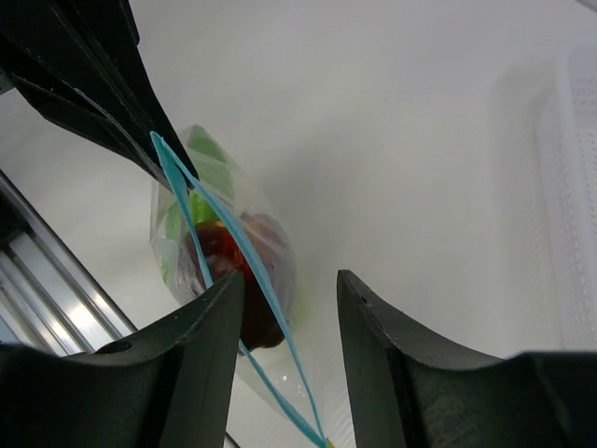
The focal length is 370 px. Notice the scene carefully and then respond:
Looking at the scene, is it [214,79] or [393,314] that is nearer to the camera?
[393,314]

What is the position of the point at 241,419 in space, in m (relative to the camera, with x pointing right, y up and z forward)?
(-0.056, -0.188, 0.356)

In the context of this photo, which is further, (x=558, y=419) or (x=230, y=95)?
(x=230, y=95)

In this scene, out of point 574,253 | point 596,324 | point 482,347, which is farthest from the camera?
point 482,347

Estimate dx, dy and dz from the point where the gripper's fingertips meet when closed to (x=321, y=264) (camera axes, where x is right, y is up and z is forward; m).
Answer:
(0.029, -0.021, 0.251)

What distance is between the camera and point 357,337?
0.102 meters

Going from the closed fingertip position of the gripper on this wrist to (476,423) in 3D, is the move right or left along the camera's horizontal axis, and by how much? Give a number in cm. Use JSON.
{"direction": "right", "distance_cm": 2.6}

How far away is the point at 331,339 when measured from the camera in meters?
0.376

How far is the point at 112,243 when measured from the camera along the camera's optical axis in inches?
16.26

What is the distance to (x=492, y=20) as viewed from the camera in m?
0.497

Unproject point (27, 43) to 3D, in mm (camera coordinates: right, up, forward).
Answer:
(-86, 58, 114)

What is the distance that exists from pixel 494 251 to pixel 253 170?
0.288 m

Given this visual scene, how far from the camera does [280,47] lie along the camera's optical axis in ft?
1.610

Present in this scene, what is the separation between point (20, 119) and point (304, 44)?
0.384 m

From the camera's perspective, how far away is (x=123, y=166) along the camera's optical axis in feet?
1.449

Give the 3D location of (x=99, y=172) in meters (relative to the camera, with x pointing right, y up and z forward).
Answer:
(-0.242, 0.067, 0.441)

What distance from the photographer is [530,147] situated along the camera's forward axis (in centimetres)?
43.6

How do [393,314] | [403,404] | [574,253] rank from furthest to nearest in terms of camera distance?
[574,253] → [393,314] → [403,404]

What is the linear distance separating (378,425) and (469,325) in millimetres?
343

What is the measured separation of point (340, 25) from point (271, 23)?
3.71 inches

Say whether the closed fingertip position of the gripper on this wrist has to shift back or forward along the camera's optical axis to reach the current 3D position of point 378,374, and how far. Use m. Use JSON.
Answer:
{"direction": "back", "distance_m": 0.070}

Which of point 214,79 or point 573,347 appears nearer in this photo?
point 573,347

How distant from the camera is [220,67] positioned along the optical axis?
48.3 centimetres

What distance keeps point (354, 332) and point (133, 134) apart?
109 millimetres

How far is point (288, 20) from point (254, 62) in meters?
0.085

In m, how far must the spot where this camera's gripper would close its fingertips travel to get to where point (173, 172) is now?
0.064

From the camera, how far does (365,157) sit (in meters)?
0.438
